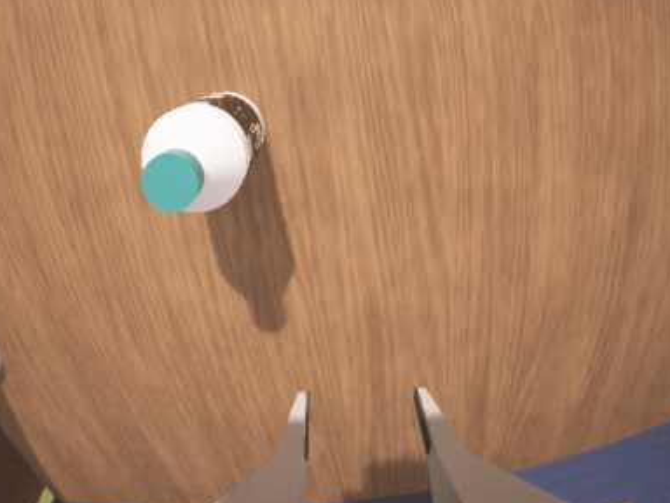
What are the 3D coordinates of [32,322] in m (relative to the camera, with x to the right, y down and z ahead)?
(-0.337, 0.078, 0.409)

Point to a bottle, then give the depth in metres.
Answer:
[203,151], 0.220 metres

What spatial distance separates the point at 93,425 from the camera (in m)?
0.478

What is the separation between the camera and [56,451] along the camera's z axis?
50.3cm

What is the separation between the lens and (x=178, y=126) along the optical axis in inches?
8.77

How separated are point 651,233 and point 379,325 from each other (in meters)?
0.320

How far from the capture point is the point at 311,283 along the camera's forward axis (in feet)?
1.323

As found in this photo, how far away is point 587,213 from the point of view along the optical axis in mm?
387

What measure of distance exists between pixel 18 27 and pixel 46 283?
10.11 inches

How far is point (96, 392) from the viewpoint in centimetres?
45.3

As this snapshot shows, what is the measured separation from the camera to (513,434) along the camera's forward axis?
0.514 meters

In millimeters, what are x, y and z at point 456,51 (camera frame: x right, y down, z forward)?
(98, -160, 322)

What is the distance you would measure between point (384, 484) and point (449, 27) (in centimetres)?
54.5

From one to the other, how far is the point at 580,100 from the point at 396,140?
6.93 inches

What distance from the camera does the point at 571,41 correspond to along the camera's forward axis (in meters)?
0.317
